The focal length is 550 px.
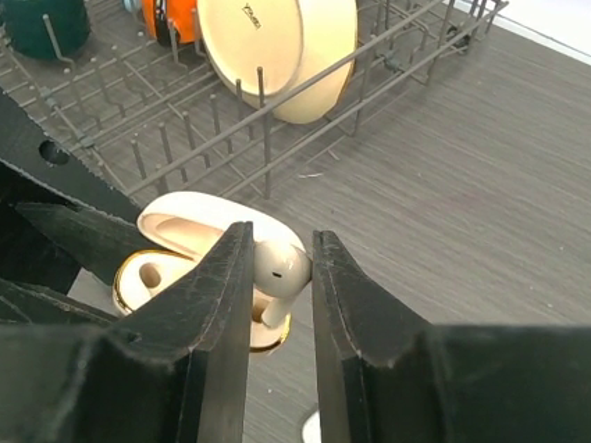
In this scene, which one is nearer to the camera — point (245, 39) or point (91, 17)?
point (245, 39)

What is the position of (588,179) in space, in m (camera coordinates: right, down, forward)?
(0.309, -0.044, 0.571)

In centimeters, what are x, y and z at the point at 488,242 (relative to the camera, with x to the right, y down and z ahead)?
(18.7, 2.0, 53.1)

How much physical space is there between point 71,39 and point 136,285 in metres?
0.483

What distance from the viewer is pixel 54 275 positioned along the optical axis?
0.201 m

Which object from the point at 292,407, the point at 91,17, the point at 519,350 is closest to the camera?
the point at 519,350

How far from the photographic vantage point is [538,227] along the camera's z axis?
0.541m

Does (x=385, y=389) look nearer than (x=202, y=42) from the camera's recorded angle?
Yes

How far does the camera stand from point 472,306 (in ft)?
1.639

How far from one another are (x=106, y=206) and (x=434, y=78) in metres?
0.533

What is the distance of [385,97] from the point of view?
0.608 metres

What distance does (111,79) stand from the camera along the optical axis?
22.43 inches

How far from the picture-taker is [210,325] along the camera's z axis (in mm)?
82

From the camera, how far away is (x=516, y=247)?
529 millimetres

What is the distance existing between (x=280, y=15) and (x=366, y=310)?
385 mm

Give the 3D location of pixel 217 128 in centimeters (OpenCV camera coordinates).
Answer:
(-7.8, -9.3, 53.8)

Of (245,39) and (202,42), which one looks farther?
(202,42)

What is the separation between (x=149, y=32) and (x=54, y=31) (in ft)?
0.345

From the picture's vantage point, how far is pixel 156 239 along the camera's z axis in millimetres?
167

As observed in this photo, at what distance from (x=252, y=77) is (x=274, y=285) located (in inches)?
14.23

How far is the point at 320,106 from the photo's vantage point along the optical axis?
1.506ft

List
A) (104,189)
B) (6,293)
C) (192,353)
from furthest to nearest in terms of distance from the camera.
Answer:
(104,189) → (6,293) → (192,353)

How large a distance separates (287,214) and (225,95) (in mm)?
148
